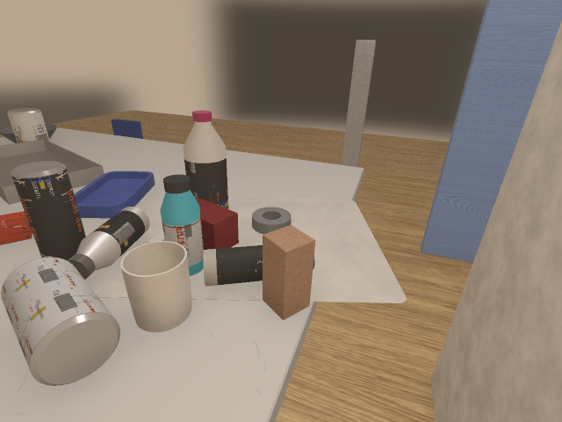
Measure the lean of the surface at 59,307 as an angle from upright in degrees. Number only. 88
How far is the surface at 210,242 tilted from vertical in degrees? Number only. 0
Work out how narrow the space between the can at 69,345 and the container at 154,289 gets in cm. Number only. 2
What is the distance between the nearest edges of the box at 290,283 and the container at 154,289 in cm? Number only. 8
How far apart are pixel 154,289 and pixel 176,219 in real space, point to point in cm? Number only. 10
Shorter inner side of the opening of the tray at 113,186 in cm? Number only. 9
